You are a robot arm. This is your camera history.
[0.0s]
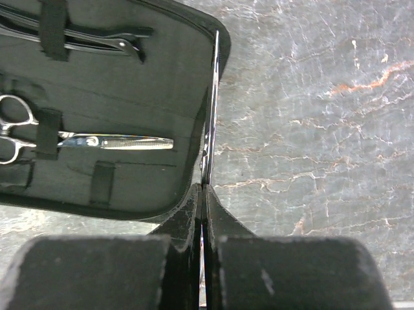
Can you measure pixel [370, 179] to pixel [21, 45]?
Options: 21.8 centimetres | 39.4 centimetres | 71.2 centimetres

39.4 centimetres

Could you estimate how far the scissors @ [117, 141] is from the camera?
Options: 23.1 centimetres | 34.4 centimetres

23.1 centimetres

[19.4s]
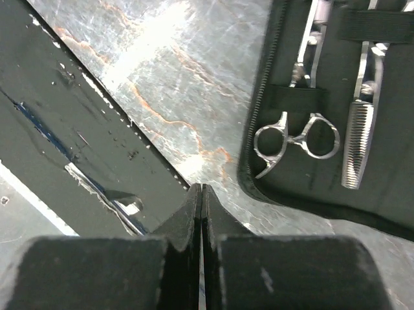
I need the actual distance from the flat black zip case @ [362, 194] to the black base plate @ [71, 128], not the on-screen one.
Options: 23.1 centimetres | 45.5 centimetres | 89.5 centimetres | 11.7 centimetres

23.1 centimetres

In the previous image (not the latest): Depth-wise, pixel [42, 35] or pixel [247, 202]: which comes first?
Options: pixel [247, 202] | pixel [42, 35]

pixel [42, 35]

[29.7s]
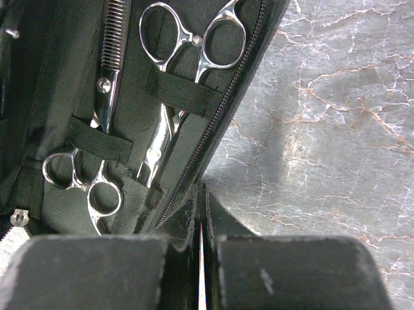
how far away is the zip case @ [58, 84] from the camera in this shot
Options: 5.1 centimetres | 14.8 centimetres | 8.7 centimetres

14.8 centimetres

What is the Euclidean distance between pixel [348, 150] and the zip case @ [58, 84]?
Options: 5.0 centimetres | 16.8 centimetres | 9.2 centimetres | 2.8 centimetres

16.8 centimetres

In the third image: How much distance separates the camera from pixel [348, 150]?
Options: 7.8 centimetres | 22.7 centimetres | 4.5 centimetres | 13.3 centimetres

13.3 centimetres

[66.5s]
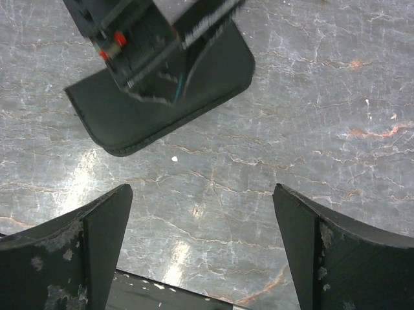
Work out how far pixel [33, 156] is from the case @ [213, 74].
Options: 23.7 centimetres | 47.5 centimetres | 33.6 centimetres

23.7 centimetres

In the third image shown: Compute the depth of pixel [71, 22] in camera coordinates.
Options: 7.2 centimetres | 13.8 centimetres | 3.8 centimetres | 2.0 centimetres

13.8 centimetres

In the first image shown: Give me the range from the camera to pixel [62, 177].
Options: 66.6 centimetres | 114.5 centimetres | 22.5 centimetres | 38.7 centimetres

22.5 centimetres

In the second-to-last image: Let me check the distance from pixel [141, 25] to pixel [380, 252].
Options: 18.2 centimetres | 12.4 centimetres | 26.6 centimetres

18.2 centimetres

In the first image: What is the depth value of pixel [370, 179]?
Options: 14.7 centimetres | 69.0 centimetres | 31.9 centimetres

31.9 centimetres

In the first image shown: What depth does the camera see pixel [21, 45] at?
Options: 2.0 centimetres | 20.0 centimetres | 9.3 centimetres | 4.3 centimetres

20.0 centimetres

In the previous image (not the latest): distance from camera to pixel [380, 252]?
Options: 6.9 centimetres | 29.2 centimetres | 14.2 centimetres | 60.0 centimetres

14.2 centimetres

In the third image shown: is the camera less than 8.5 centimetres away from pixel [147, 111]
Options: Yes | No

No

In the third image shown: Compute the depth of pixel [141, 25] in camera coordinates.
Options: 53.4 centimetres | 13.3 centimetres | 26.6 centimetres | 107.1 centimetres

13.3 centimetres

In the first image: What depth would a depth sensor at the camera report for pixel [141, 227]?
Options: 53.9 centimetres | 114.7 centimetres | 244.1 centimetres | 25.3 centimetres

25.3 centimetres

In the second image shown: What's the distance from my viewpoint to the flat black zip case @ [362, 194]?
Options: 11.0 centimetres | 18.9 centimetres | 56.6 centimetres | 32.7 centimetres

18.9 centimetres

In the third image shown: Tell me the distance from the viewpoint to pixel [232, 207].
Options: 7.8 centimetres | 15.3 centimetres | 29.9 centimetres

15.3 centimetres

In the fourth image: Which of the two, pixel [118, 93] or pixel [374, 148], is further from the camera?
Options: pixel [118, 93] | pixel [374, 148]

pixel [374, 148]

